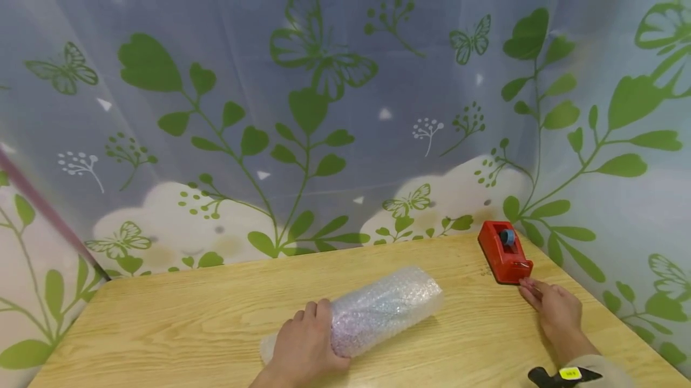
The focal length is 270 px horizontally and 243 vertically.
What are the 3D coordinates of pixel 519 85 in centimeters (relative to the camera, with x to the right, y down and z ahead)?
(32.6, -22.7, 51.0)

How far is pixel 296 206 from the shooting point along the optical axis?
1.875 feet

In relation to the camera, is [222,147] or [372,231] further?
[372,231]

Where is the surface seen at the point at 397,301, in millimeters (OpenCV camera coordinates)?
(83, 191, 434)

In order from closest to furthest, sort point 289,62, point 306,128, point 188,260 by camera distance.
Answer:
1. point 289,62
2. point 306,128
3. point 188,260

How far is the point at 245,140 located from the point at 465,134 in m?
0.40

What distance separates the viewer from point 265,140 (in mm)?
479

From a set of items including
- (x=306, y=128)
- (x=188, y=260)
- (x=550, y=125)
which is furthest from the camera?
(x=188, y=260)

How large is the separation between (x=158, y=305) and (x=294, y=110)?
1.653ft

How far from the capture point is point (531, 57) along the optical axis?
485mm

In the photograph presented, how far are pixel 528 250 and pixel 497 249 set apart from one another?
0.12 metres

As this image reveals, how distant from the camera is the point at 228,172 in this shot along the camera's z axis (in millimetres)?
507

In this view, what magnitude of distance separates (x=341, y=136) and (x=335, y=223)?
225mm

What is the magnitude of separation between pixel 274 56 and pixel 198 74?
11.9 cm

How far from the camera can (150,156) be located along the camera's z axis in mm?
478

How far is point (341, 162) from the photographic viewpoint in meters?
0.53

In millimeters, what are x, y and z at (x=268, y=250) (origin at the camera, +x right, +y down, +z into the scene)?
(-180, 146, 635)

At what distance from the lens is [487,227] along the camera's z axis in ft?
2.06

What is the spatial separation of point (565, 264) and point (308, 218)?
56.3cm

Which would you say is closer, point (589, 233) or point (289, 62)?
point (289, 62)

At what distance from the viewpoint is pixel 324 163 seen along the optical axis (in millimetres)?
519

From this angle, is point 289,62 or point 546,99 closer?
point 289,62

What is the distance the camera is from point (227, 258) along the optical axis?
0.63 m
